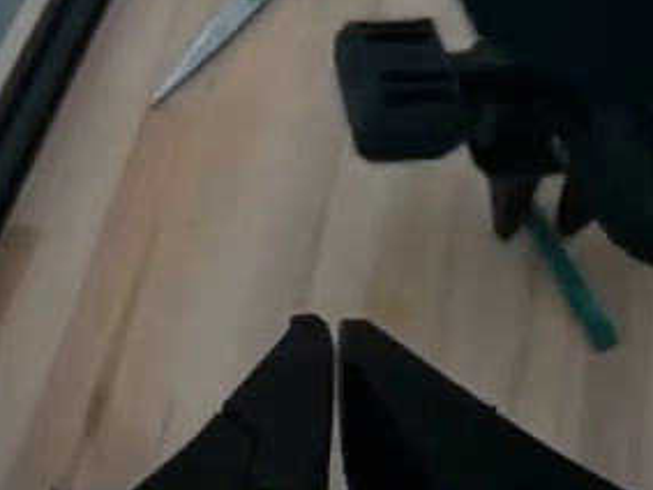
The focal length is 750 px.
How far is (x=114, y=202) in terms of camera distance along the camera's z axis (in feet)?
1.043

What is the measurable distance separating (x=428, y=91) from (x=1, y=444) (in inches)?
7.88

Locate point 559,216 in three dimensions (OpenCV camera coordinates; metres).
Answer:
(0.099, -0.012, 0.326)

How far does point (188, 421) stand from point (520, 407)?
5.07 inches

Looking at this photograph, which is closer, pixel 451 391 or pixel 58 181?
pixel 451 391

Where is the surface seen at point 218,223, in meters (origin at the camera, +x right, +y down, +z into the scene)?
(-0.047, -0.009, 0.318)

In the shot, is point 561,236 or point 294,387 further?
point 561,236

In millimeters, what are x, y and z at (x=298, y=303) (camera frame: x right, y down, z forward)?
(-12, 24, 307)

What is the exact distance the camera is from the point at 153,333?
0.971 feet

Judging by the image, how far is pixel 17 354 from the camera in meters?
0.287

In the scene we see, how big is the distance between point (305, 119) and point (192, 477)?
0.958 feet

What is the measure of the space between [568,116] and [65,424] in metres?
0.207

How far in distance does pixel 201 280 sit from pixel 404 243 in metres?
0.087

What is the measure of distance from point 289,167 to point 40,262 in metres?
0.114

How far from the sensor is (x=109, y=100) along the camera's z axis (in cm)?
33.9

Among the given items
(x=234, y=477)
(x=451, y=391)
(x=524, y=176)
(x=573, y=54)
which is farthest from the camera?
(x=524, y=176)

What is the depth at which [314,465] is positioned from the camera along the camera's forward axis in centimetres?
6.6

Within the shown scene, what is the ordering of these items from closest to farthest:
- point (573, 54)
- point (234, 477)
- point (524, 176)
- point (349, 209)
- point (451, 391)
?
1. point (234, 477)
2. point (451, 391)
3. point (573, 54)
4. point (524, 176)
5. point (349, 209)

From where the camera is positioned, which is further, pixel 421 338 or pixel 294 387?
pixel 421 338

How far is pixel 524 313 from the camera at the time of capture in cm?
31.4

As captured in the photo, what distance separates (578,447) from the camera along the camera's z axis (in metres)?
0.293

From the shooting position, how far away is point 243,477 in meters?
0.062

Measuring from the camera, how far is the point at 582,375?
1.001 feet
